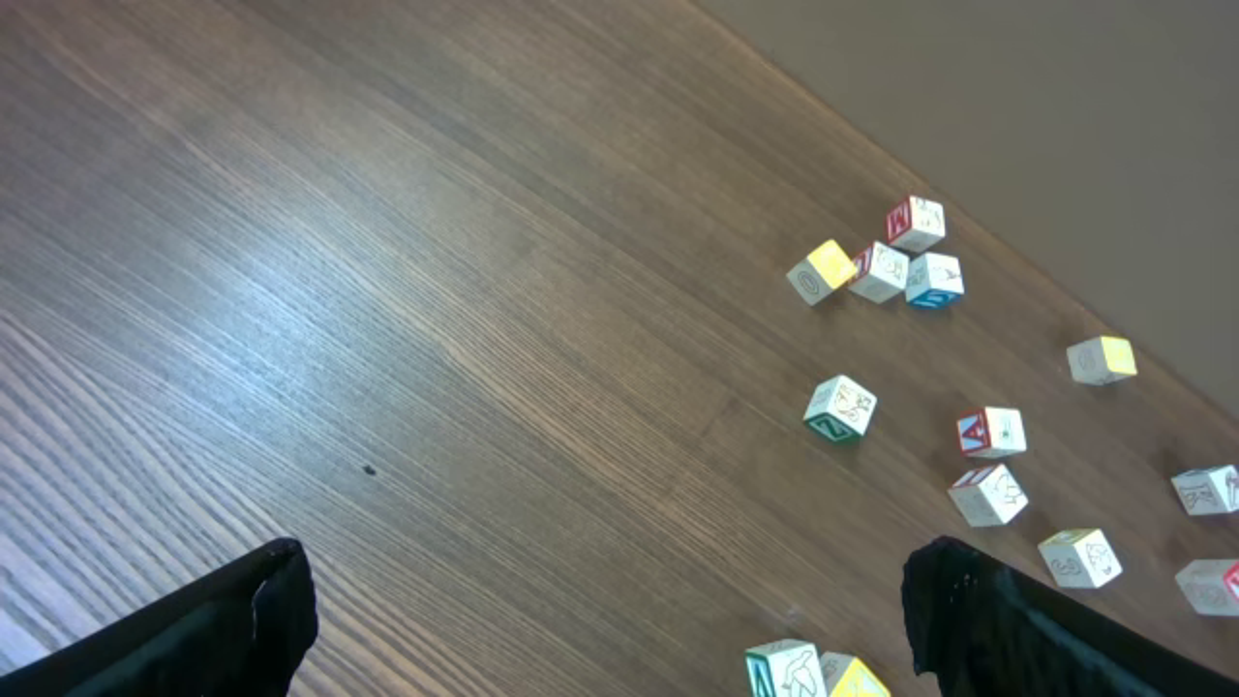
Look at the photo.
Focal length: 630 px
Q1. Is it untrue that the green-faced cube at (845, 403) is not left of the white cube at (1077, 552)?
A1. yes

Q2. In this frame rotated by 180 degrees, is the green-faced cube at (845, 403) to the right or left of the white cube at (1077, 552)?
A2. right

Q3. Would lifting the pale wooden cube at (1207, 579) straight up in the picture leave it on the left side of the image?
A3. no

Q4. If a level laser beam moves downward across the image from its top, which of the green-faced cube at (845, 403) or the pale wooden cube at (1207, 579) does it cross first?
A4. the green-faced cube

